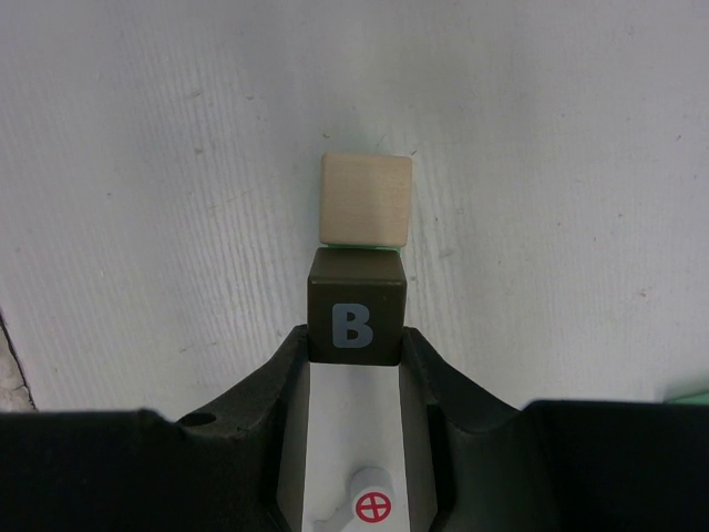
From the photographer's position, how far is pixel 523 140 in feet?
0.659

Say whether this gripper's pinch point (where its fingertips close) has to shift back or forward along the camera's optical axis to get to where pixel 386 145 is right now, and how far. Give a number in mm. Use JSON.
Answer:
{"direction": "forward", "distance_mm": 47}

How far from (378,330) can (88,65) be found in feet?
0.544

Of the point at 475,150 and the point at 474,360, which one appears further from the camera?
the point at 474,360

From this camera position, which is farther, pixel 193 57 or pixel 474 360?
pixel 474 360

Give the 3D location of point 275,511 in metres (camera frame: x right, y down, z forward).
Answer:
(-0.014, 0.037, 0.068)

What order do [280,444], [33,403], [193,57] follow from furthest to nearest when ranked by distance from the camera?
1. [33,403]
2. [193,57]
3. [280,444]

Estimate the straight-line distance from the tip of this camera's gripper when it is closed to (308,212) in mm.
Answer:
71

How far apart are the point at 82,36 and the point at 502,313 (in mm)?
223

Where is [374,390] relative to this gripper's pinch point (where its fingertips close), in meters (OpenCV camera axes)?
(0.007, 0.041, 0.070)

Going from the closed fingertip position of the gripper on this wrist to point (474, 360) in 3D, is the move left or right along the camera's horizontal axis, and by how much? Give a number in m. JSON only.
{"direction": "right", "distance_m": 0.058}

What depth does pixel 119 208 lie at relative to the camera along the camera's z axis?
0.630 feet

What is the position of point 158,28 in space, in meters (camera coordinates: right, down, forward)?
(-0.085, -0.102, 0.180)

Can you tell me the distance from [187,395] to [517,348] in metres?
0.166

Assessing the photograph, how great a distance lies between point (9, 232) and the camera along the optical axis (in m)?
0.190

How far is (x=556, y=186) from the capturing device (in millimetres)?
206

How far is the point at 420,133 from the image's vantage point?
0.197m

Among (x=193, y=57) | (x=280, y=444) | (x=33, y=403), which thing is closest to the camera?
(x=280, y=444)

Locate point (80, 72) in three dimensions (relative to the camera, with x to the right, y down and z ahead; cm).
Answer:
(-11.9, -8.4, 18.0)

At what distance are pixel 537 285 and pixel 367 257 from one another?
0.112 meters

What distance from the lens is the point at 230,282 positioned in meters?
0.202

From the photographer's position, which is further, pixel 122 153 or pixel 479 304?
pixel 479 304

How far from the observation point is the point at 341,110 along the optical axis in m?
0.192

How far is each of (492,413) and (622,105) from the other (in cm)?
19.1

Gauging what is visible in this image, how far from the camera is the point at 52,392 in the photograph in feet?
0.675

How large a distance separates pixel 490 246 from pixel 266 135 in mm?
115

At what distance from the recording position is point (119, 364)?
206mm
